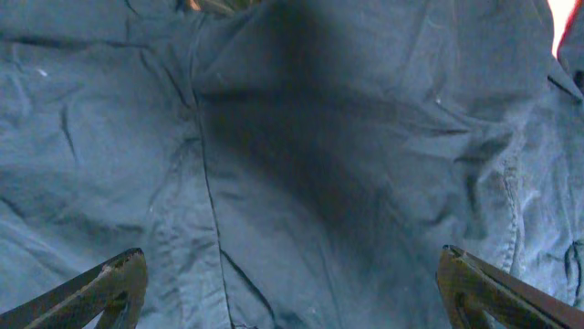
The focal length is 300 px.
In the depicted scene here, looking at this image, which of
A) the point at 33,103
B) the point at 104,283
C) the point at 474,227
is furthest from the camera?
the point at 474,227

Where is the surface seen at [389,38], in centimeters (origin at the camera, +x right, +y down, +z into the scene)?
(8.9, -11.1, 26.3)

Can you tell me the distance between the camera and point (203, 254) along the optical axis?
23.0cm

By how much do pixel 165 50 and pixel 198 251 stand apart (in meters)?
0.162

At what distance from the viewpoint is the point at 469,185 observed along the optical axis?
0.258 m

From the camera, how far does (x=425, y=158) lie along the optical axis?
256 mm

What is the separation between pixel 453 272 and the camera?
0.085 meters

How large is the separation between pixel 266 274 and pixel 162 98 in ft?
0.536

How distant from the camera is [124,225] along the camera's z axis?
218 millimetres

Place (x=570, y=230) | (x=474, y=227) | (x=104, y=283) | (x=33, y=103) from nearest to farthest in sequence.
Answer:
1. (x=104, y=283)
2. (x=33, y=103)
3. (x=474, y=227)
4. (x=570, y=230)

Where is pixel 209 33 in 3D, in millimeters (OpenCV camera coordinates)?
(-67, -108, 246)

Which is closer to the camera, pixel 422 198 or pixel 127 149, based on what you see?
pixel 127 149

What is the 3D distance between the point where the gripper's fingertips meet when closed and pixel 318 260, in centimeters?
16.5

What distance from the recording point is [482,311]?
74 mm

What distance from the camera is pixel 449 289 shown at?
3.45 inches

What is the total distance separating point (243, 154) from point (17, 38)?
0.594 feet

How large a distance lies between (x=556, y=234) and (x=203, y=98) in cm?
34.5

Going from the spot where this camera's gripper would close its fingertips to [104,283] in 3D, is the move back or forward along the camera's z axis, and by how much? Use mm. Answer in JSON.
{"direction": "back", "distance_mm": 20}

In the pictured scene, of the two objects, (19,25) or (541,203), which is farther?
(541,203)

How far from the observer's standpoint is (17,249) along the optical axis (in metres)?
0.200

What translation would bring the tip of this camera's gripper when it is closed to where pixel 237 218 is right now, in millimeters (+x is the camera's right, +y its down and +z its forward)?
(-41, 10, 144)

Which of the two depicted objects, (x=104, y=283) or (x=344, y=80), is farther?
(x=344, y=80)

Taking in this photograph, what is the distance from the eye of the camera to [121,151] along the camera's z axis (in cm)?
22.2

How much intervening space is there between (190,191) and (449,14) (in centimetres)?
28.5

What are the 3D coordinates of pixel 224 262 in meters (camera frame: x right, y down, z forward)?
(-0.051, 0.078, 0.233)

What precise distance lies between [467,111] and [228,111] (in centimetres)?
21.7

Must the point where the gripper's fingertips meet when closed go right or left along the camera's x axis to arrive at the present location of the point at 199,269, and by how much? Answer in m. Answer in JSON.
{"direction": "left", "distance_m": 0.069}
